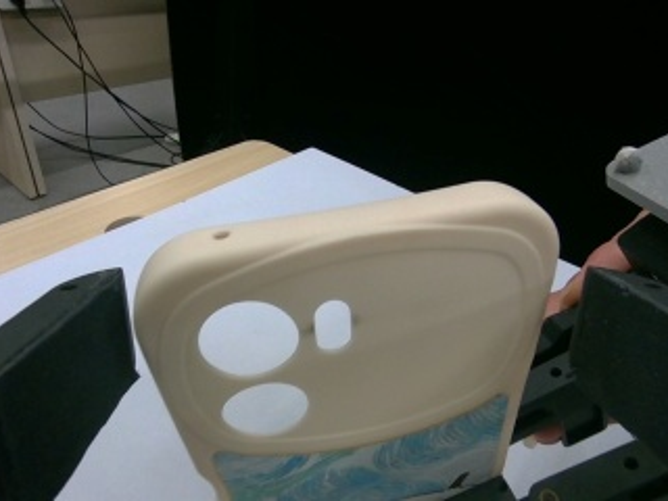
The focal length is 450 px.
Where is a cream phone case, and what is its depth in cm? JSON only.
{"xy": [339, 324], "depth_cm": 33.2}
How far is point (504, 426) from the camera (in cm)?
12.0
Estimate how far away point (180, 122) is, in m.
1.373
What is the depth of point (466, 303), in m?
0.097
